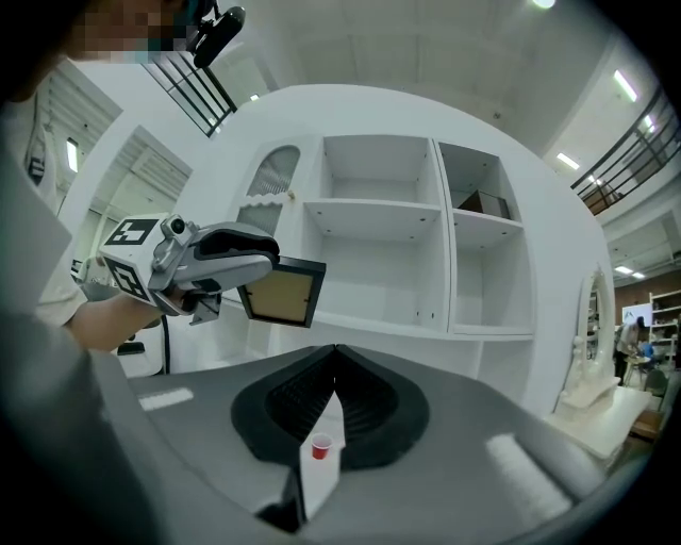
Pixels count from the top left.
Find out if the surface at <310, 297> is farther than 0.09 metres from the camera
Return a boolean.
true

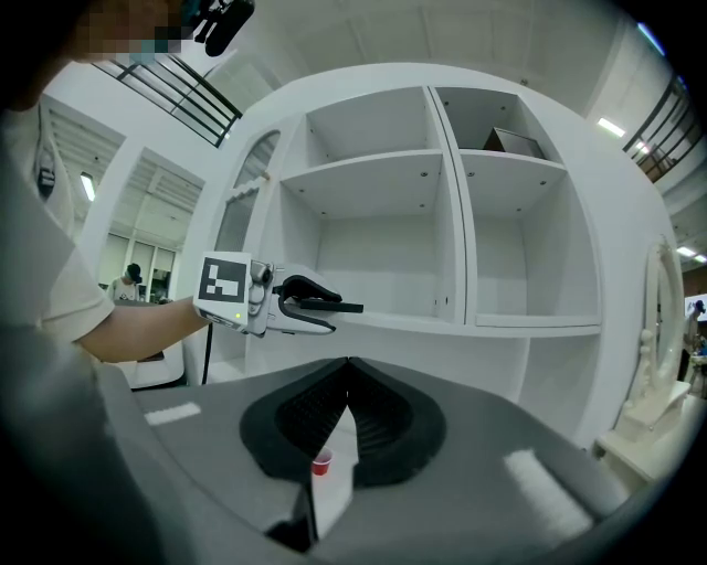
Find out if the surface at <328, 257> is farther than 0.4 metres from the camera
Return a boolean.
true

